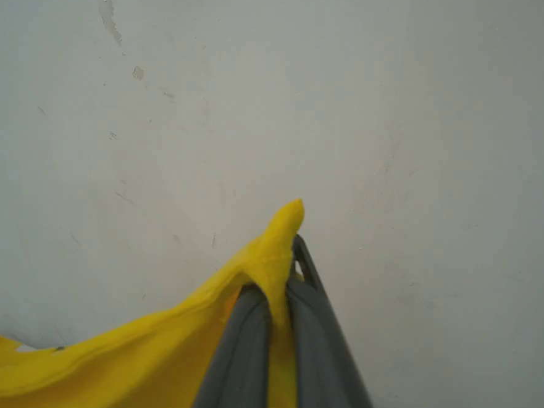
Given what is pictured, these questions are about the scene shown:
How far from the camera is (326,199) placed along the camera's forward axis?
414mm

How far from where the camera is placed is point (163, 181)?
461 millimetres

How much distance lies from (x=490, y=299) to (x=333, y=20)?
426mm

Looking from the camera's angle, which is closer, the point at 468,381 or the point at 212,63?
the point at 212,63

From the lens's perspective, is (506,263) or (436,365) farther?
(436,365)

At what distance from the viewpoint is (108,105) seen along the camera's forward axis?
1.478 ft

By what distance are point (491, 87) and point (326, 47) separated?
0.195 m

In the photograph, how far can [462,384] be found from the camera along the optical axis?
473 mm

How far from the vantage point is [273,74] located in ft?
1.246

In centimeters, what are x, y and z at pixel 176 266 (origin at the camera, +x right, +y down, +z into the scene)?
(-15.8, 10.4, 51.1)

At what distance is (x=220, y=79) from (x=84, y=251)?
15.46 inches

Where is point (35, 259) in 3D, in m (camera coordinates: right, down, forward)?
(-0.454, 0.107, 0.588)

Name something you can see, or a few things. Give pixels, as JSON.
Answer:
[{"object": "garment", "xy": [105, 371]}]

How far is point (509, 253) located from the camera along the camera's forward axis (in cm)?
38.5

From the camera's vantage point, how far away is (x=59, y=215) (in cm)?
53.1

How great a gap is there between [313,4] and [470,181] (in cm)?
28.6

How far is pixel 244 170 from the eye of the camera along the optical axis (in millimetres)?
428

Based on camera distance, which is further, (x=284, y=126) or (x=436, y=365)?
(x=436, y=365)
